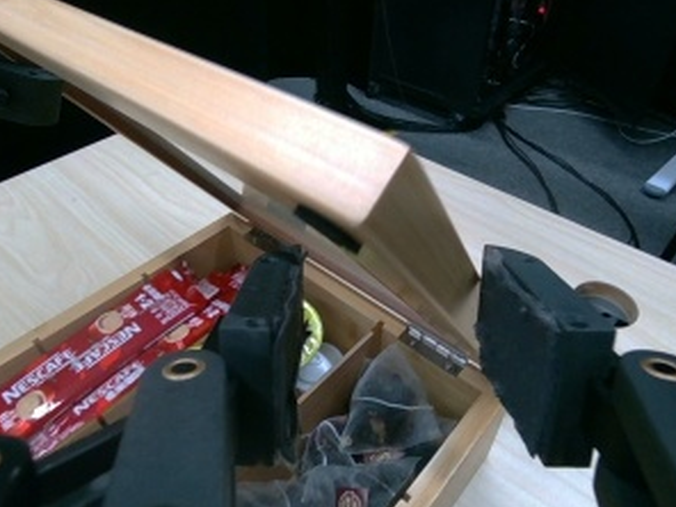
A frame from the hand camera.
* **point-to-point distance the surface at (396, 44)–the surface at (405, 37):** 45 mm
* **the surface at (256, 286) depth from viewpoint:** 82 mm
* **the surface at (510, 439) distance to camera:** 313 mm
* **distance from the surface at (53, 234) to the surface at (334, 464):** 365 mm
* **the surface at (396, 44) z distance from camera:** 1771 mm
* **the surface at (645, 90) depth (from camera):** 1583 mm
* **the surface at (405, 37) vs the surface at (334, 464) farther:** the surface at (405, 37)
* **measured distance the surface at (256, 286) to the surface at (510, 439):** 285 mm
